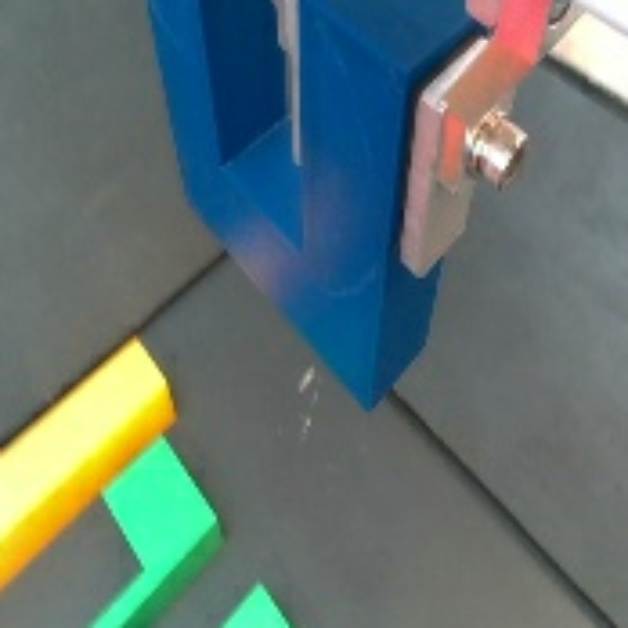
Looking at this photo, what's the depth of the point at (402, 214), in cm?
13.6 cm
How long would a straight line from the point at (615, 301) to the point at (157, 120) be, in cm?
34.5 cm
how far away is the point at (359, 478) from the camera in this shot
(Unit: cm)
39.2 cm
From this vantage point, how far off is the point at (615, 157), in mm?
327 mm
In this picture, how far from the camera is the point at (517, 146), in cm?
10.8 cm
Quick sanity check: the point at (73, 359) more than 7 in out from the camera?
Yes
